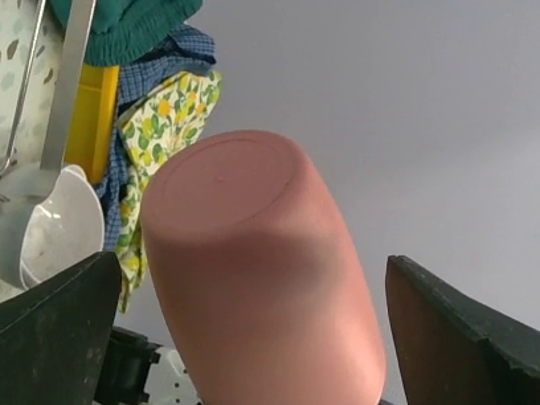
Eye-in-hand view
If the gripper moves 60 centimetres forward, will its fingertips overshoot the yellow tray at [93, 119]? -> yes
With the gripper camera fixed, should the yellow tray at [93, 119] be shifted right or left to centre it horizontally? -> right
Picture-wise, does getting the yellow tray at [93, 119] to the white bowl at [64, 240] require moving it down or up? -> down
